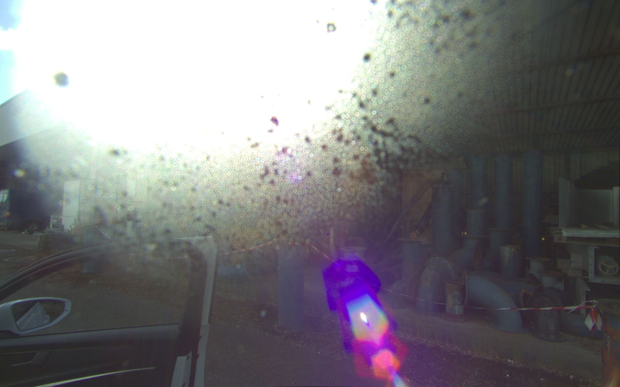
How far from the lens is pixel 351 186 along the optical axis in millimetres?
20209

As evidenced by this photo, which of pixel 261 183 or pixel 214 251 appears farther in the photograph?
pixel 261 183

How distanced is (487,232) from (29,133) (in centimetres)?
1521

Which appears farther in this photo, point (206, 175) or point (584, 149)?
point (584, 149)

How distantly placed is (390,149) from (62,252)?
44.8 feet

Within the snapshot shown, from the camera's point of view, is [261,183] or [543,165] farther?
[261,183]

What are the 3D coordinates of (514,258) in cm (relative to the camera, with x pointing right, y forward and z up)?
(350, 542, -97)

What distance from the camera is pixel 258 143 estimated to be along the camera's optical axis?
13856 millimetres

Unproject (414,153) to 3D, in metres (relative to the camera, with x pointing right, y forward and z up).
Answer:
(5.38, 16.46, 2.31)

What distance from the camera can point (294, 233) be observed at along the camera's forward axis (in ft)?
27.9

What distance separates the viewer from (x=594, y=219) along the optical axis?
547 cm

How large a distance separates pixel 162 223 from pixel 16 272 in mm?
3082

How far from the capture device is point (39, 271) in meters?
6.98

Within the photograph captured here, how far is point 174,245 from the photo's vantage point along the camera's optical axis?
897 centimetres

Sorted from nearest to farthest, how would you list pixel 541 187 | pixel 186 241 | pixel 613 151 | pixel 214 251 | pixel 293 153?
1. pixel 541 187
2. pixel 214 251
3. pixel 186 241
4. pixel 613 151
5. pixel 293 153

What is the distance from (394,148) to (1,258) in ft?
49.0

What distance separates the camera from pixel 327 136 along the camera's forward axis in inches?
575

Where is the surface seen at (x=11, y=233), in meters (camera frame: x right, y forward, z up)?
(-14.85, 15.73, -1.65)

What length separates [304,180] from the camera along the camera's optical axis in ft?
73.0

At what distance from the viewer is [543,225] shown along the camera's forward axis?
19.5 ft

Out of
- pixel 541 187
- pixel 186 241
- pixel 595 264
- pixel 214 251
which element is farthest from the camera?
pixel 186 241

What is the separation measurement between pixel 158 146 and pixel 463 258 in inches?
677

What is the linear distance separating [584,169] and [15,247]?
2256cm
